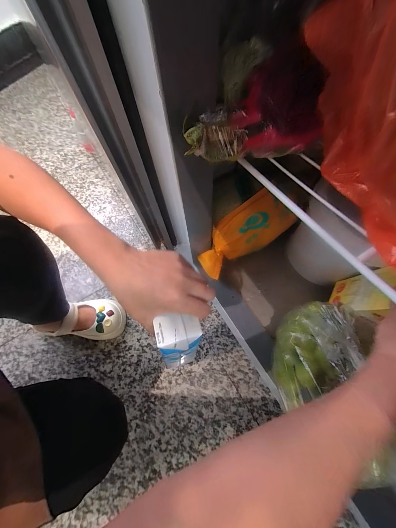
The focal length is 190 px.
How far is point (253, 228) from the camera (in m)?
0.366
